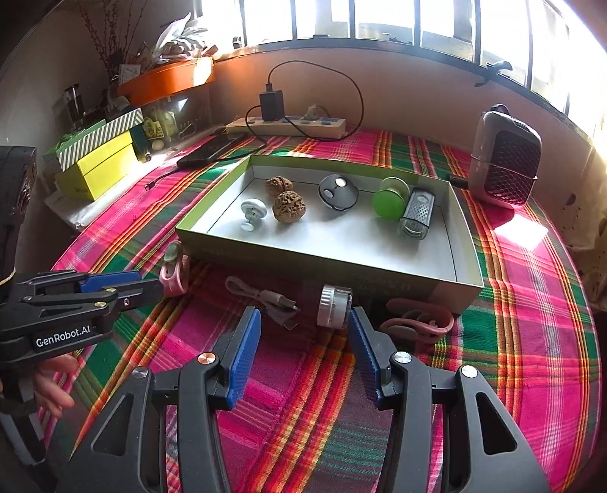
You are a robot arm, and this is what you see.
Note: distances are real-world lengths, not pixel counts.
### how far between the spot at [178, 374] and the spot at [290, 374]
77mm

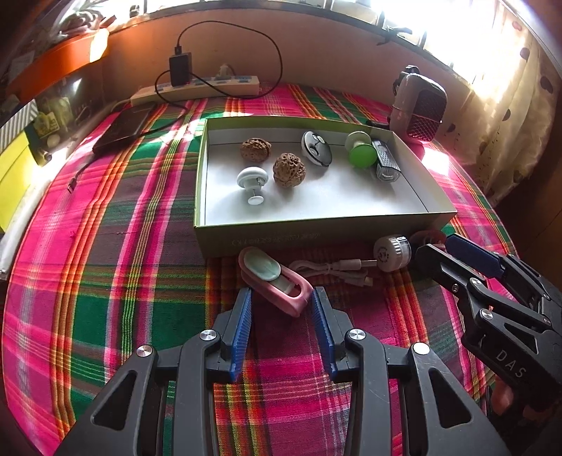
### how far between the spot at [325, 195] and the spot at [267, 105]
216mm

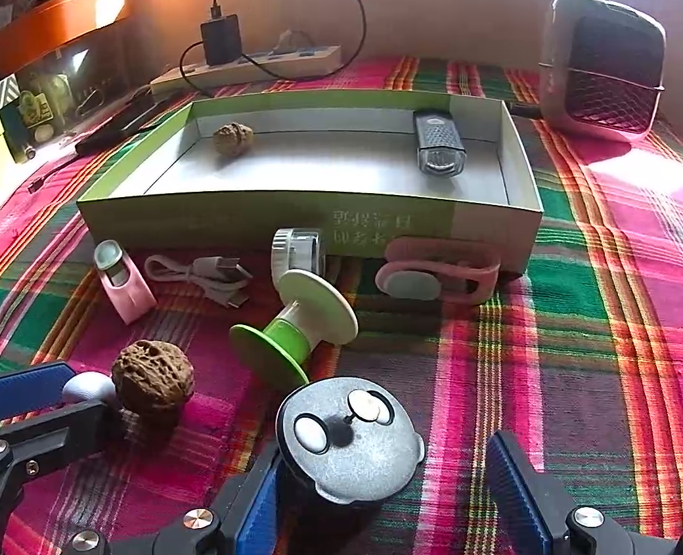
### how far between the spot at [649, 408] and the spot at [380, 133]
244mm

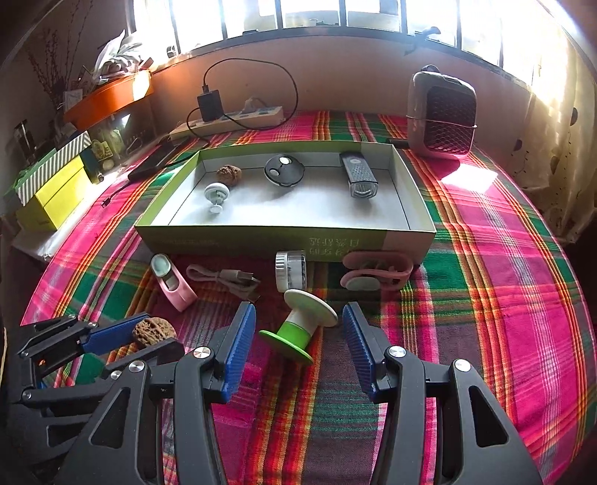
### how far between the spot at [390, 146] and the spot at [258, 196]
158mm

